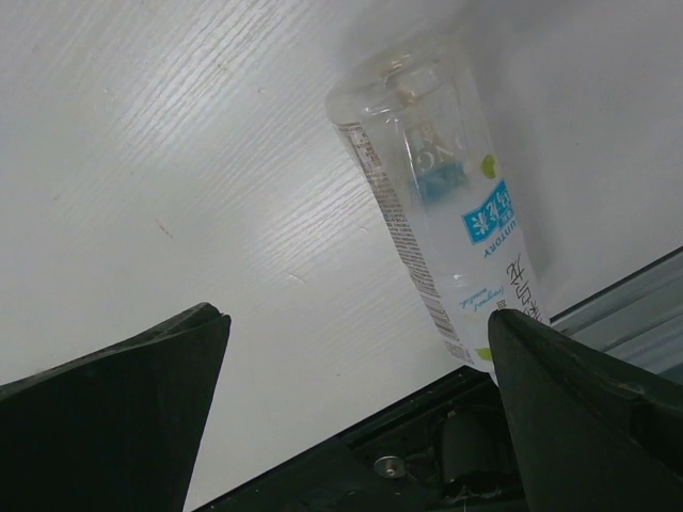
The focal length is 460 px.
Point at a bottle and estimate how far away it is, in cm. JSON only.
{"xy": [402, 106], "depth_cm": 18.5}
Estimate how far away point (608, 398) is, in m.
0.077
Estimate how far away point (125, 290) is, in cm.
31.3
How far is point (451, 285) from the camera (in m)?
0.229
